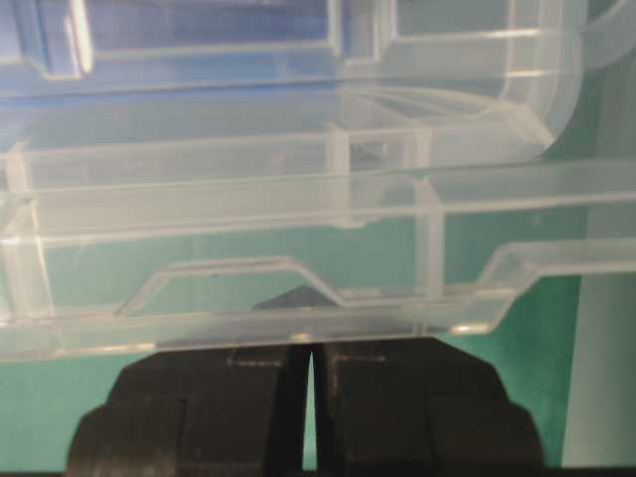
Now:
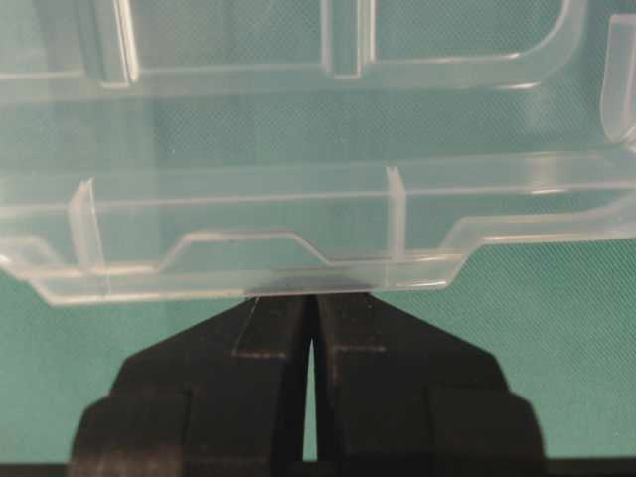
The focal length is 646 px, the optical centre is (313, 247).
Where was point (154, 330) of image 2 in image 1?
out of view
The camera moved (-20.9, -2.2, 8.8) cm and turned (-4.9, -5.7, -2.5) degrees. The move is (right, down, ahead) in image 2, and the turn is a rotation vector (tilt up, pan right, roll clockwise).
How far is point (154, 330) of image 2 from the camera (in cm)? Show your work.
Same point in image 1: out of view, so can't triangulate
Depth by eye ≈ 23.0 cm
